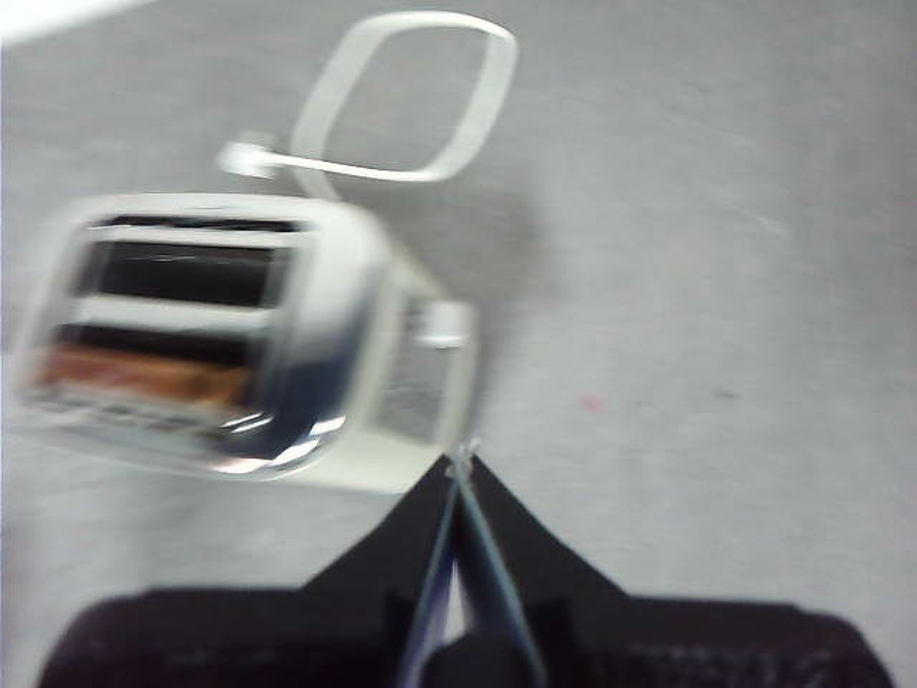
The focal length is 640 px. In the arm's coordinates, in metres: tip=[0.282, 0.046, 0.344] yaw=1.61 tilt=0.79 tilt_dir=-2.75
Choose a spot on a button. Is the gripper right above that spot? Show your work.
Button: pixel (444, 323)
Where the gripper would land: (630, 549)
Gap right in the image ≈ -0.080 m
Gap up in the image ≈ 0.114 m
Image right, in the arm's axes = (cos(yaw), sin(yaw)) = (cos(1.61), sin(1.61)) = (-0.039, 0.999)
Image up, in the arm's axes = (-sin(yaw), cos(yaw)) = (-0.999, -0.039)
Move = gap right · image right + gap up · image up = -0.080 · (-0.039, 0.999) + 0.114 · (-0.999, -0.039) = (-0.111, -0.084) m
Target = tip + move = (0.282, 0.046) + (-0.111, -0.084) = (0.171, -0.038) m
Distance to move = √((-0.111)² + (-0.084)²) = 0.139 m
Lined up (within 0.02 m)? 0.139 ≥ 0.02, so no
